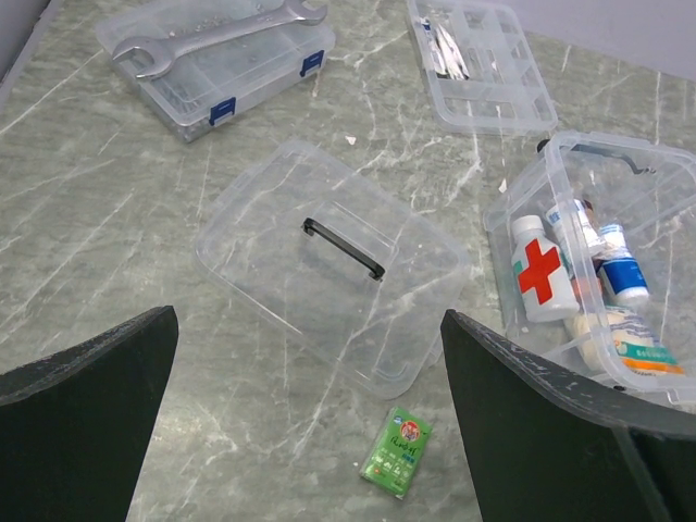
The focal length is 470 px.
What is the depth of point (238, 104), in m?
0.451
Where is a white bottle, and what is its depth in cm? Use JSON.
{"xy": [550, 303], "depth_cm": 39.0}
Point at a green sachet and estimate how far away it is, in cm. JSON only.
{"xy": [390, 462], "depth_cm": 35.0}
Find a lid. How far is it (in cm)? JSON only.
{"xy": [371, 309], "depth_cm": 42.0}
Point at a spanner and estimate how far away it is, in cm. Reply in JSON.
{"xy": [166, 49], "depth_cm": 42.4}
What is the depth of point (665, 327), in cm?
48.8
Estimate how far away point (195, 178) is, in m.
0.435
